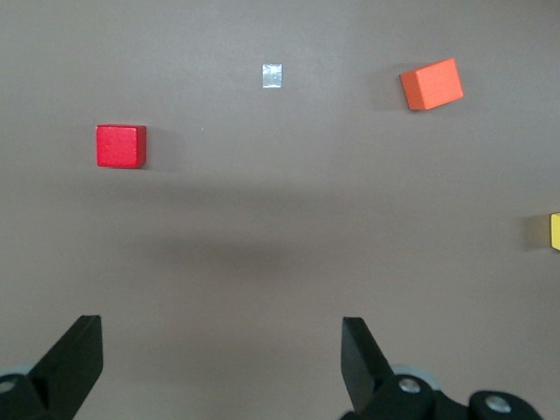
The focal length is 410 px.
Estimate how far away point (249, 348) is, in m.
0.583
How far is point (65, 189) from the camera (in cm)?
53.9
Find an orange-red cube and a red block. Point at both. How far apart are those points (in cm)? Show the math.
Orange-red cube: at (431, 85), depth: about 48.7 cm
Red block: at (121, 146), depth: about 49.0 cm
Offset across the image: about 38.0 cm
Depth offset = 49.0 - 48.7 = 0.3 cm
Straight-line distance = sqrt(offset across the image^2 + depth offset^2) = sqrt(38.0^2 + 0.3^2) = 38.0 cm
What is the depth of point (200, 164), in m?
0.540
